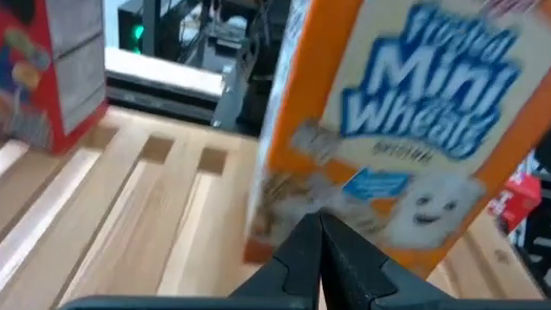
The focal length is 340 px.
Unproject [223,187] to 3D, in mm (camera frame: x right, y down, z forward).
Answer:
(-24, 15, 160)

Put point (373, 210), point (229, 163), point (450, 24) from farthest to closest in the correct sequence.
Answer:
point (229, 163) > point (373, 210) > point (450, 24)

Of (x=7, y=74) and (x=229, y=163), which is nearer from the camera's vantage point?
(x=7, y=74)

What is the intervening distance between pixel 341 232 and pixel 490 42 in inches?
2.23

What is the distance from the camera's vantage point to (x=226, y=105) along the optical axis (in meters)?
0.498

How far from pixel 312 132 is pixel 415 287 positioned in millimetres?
45

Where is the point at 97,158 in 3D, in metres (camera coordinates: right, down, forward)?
(-0.080, 0.002, 0.156)

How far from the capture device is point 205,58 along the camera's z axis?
2.270 meters

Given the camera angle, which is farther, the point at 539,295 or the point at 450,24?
the point at 539,295

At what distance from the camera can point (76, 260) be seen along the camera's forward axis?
4.56 inches

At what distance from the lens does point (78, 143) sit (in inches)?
6.31

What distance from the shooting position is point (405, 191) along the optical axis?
0.100 m

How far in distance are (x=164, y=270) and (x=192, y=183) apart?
47mm

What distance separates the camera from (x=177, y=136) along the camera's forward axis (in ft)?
0.599

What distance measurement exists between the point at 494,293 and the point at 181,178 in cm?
15.0

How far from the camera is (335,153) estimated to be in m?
0.093

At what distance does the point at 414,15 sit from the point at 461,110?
0.028m

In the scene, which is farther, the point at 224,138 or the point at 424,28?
the point at 224,138

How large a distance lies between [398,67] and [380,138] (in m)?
0.019

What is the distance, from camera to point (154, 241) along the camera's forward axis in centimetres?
12.9

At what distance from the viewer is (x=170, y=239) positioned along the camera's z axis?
13.1cm

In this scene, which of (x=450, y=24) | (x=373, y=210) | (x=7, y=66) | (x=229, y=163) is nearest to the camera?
(x=450, y=24)

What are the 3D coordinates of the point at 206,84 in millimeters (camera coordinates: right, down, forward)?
(-111, -114, 565)
